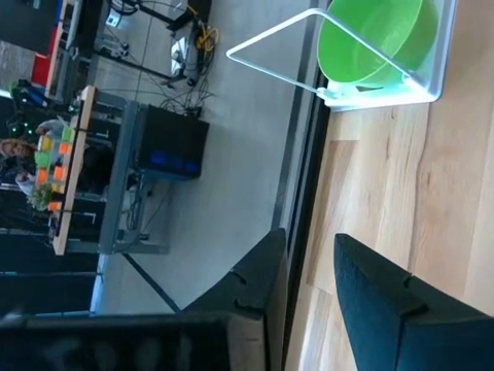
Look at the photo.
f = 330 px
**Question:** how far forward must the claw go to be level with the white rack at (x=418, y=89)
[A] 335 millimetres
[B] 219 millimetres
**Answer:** B

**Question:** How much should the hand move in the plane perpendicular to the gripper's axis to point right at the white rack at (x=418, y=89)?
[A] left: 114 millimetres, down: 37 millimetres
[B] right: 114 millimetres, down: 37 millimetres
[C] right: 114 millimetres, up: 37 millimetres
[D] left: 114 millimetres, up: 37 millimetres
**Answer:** C

